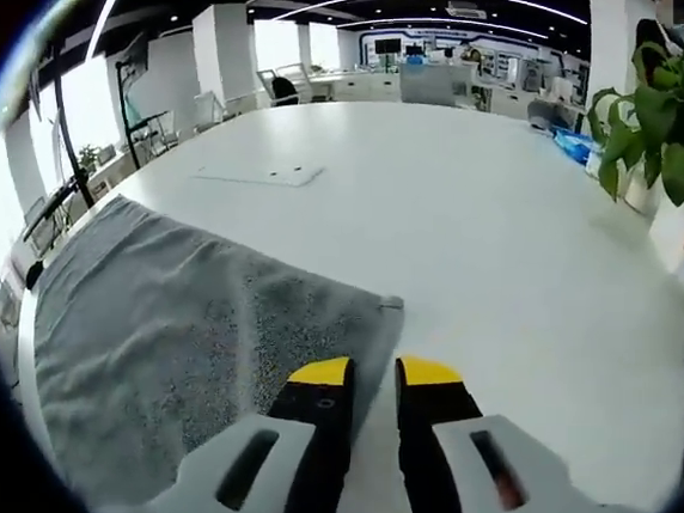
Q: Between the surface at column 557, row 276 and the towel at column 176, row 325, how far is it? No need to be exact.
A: About 29 centimeters
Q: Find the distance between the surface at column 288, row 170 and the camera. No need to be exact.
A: About 33 centimeters
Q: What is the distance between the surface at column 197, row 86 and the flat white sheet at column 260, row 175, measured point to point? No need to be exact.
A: About 516 centimeters
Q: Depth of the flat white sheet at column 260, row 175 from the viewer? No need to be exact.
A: About 33 centimeters
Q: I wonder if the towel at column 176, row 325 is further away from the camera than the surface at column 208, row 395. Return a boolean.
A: True
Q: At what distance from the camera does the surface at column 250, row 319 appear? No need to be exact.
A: About 16 centimeters
